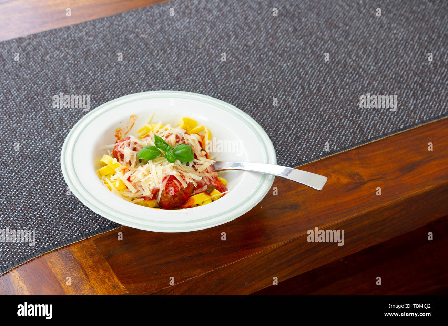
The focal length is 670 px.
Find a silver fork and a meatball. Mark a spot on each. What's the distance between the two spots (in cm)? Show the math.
Silver fork: at (277, 172), depth ≈ 76.2 cm
Meatball: at (174, 194), depth ≈ 76.0 cm
Offset across the image ≈ 11.9 cm
Depth offset = 76.2 − 76.0 = 0.2 cm
Distance = √(offset across the image² + depth offset²) = √(11.9² + 0.2²) = 11.9 cm
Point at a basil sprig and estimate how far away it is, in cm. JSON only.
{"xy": [168, 150], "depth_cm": 78.0}
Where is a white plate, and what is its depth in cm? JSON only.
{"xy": [168, 112], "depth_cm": 85.4}
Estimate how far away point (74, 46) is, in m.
1.05
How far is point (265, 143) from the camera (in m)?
0.82
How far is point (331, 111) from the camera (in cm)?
96.5
